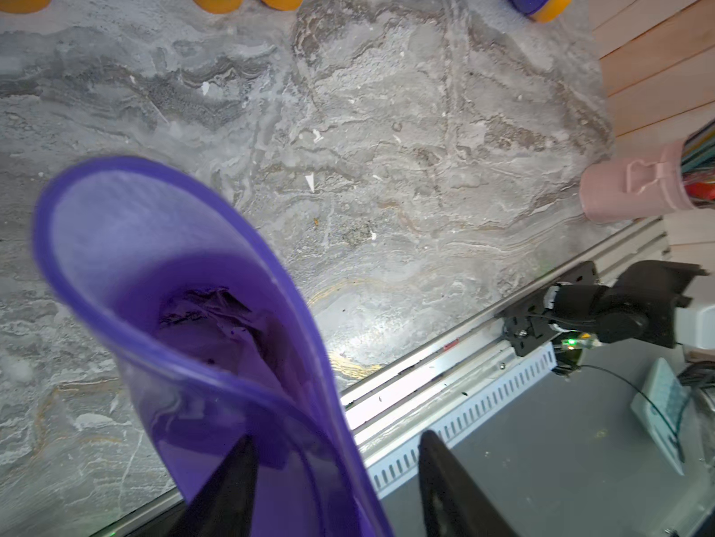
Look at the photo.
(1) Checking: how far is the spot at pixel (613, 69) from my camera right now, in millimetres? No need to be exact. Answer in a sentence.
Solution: From the lens, the spot at pixel (613, 69) is about 584mm away.
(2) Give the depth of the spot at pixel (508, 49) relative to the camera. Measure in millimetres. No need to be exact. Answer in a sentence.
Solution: The spot at pixel (508, 49) appears at a camera distance of 455mm.
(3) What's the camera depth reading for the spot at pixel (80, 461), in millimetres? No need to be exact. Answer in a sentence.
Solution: Seen from the camera, the spot at pixel (80, 461) lies at a depth of 242mm.
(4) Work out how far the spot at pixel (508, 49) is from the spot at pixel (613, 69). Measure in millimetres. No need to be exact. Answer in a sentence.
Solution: Taking depth into account, the spot at pixel (508, 49) and the spot at pixel (613, 69) are 281mm apart.
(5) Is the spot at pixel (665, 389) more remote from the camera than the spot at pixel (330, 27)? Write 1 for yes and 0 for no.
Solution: 1
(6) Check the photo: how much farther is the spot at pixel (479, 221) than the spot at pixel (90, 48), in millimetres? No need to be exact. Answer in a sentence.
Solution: The spot at pixel (479, 221) is farther from the camera than the spot at pixel (90, 48) by 177mm.
